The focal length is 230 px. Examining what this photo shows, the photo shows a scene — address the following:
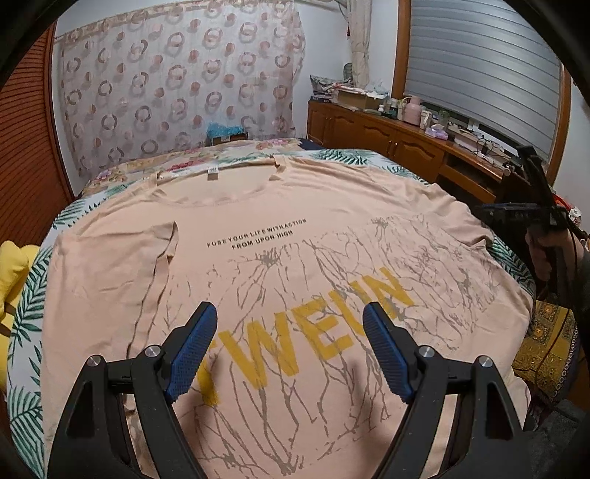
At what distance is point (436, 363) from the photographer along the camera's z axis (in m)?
0.063

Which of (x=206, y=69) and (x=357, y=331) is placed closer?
(x=357, y=331)

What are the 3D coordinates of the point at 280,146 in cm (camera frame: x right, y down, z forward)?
(-5.8, -62.2, 127.2)

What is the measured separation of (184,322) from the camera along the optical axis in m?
0.140

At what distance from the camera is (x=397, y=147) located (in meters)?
1.314

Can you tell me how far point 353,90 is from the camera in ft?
4.652

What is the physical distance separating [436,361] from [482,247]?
25.7cm

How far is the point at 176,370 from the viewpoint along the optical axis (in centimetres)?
6.6

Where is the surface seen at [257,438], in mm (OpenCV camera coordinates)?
(-17, 98, 90)

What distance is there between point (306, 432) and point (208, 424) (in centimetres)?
5.3

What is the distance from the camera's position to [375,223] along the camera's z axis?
0.250 m

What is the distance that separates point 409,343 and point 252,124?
2.099 meters

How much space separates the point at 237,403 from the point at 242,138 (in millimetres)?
1852

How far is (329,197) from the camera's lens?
11.08 inches

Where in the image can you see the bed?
(26, 332)

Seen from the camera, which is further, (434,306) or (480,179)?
(480,179)

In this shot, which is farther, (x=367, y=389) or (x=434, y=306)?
(x=434, y=306)

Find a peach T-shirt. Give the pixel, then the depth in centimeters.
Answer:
[280,236], 21.6 centimeters

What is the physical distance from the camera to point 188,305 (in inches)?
5.92
